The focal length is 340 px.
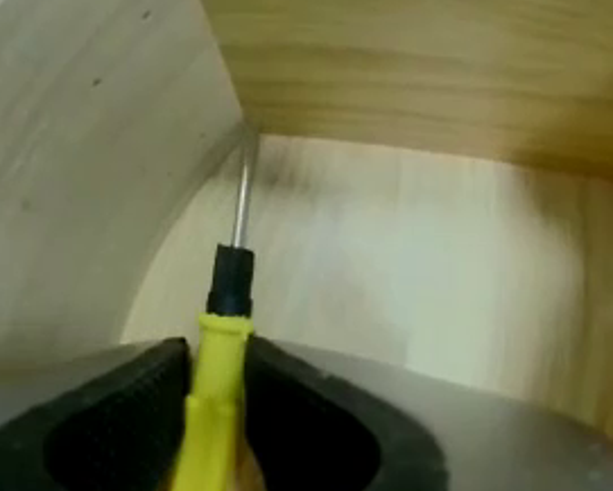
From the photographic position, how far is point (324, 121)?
0.367 ft

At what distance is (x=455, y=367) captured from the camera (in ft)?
0.37

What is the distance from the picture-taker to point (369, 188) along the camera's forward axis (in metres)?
0.12

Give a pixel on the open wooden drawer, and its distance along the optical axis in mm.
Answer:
(39, 170), 55 mm

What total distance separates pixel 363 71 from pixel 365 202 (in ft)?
0.15

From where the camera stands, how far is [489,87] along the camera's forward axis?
0.09 m

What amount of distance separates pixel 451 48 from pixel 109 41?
77 millimetres

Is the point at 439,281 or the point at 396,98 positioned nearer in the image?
the point at 396,98

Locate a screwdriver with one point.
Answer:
(211, 406)

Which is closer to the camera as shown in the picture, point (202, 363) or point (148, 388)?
point (148, 388)

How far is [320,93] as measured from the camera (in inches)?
3.83

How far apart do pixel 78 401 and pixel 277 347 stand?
0.194 ft

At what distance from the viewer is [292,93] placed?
9.9 centimetres

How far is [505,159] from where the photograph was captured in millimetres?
119

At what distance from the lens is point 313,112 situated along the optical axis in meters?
0.11

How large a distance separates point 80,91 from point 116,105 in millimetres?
11

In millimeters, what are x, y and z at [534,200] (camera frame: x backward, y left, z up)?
(-120, -83, 13)

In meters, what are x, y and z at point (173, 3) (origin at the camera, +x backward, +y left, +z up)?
(-0.059, 0.027, 0.052)
